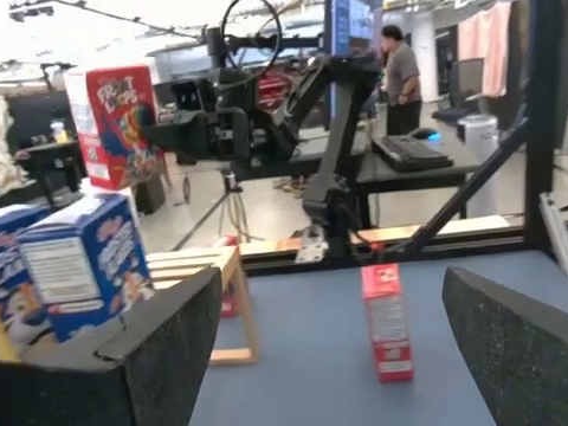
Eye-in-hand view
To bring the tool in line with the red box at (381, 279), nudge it right.
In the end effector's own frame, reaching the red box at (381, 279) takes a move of 8.3 cm right, 16.1 cm down and 28.9 cm forward.
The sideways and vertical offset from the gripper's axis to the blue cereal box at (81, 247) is 14.1 cm left and 4.0 cm down.
